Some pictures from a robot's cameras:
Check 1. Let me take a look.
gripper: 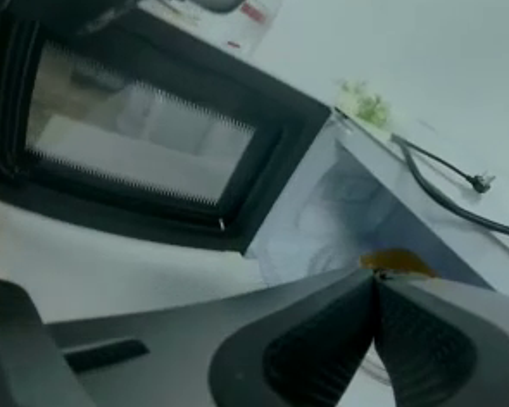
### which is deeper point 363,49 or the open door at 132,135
point 363,49

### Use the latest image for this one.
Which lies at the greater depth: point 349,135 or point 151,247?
point 151,247

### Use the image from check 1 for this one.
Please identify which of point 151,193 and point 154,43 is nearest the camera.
point 154,43

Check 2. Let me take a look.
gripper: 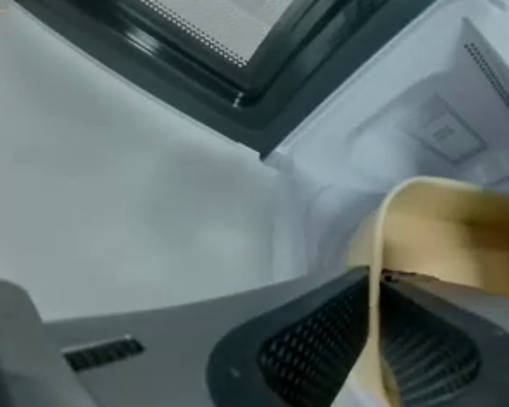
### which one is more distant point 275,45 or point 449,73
point 275,45

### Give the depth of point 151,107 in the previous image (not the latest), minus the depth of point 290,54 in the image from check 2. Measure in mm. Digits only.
87

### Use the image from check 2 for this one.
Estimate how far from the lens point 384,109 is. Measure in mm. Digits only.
180

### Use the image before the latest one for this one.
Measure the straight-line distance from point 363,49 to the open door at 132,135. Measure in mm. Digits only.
732

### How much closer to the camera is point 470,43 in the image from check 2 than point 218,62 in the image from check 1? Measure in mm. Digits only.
124

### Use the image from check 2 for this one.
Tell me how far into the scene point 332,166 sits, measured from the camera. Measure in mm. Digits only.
247

